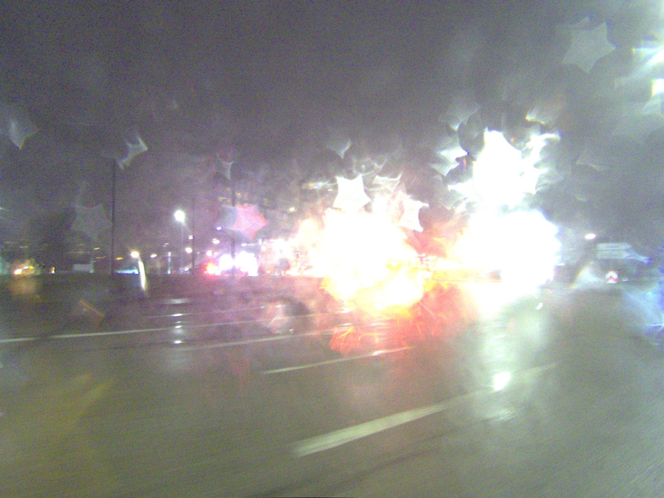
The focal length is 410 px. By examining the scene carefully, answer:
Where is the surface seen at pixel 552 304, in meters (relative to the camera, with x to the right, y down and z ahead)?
(7.78, 1.90, 14.86)

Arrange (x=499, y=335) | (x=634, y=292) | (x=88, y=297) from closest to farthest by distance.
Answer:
(x=499, y=335)
(x=88, y=297)
(x=634, y=292)

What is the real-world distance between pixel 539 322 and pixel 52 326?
36.7ft

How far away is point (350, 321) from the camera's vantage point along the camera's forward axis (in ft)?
32.2

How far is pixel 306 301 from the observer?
553 inches

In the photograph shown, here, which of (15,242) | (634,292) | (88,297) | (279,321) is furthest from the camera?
(15,242)

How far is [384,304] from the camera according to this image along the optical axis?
13.7 m

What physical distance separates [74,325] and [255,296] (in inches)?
283

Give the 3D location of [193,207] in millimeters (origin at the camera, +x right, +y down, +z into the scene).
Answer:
(-16219, -4683, 47004)

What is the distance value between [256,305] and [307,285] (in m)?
7.69

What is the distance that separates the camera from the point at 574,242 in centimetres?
2830

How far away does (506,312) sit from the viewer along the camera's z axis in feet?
39.9

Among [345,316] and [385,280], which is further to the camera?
[385,280]

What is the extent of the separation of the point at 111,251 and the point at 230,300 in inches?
783

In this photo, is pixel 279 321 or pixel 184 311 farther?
pixel 184 311

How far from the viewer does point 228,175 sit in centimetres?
2979

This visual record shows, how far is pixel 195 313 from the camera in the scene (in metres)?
10.5

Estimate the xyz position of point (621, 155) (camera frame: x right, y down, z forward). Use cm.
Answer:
(1814, -561, 2663)

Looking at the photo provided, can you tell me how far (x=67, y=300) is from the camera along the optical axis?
12.9 meters

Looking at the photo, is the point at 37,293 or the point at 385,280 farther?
the point at 385,280

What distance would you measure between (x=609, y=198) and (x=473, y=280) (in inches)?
793

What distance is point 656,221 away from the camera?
1020 inches

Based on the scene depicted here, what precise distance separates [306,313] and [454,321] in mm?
3720
